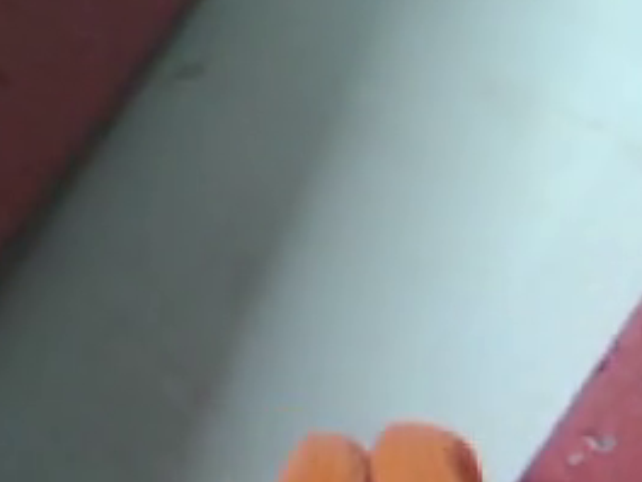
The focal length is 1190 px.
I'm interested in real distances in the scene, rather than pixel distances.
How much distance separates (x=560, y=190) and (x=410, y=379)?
0.04 metres

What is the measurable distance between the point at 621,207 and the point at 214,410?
0.07 m

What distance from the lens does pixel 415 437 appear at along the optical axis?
0.372 feet

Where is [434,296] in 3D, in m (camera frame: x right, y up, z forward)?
(0.017, -0.008, 0.176)

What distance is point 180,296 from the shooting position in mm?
184

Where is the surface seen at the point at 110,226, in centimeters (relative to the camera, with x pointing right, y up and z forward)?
(-3.3, 0.2, 18.8)

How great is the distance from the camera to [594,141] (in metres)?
0.18

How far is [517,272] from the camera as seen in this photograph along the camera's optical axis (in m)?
0.17

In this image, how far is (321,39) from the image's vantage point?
19.0 cm

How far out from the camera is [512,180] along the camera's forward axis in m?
0.18

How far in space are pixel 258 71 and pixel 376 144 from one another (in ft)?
0.08

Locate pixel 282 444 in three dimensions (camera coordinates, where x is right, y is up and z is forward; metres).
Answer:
(-0.006, -0.030, 0.175)

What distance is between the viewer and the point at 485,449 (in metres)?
0.17

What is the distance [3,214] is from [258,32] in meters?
0.05

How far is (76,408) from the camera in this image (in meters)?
0.18

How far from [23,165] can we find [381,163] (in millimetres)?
53

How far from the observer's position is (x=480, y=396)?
0.563 ft

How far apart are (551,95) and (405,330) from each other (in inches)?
1.68
